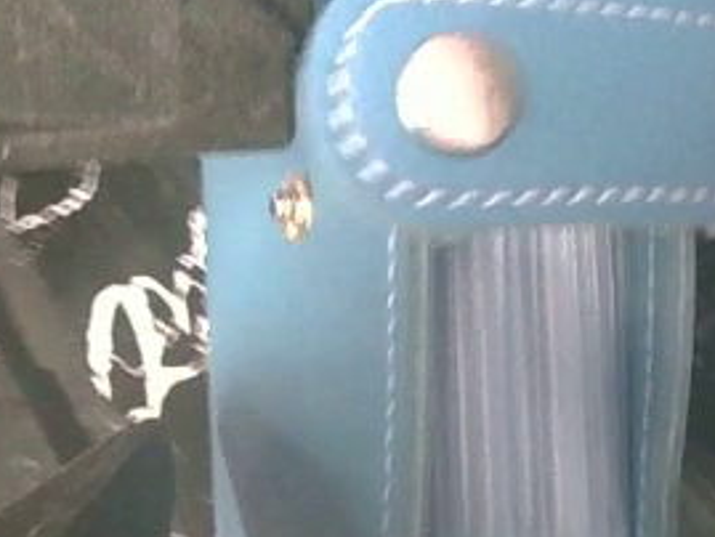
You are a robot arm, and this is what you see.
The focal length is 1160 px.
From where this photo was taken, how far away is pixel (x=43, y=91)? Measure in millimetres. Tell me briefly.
Measured from the camera, pixel (x=43, y=91) is 115 mm away.

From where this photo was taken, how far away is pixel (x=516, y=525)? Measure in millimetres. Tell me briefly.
Measured from the camera, pixel (x=516, y=525) is 121 mm away.

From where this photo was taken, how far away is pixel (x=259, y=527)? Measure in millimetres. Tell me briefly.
Measured from the camera, pixel (x=259, y=527) is 147 mm away.

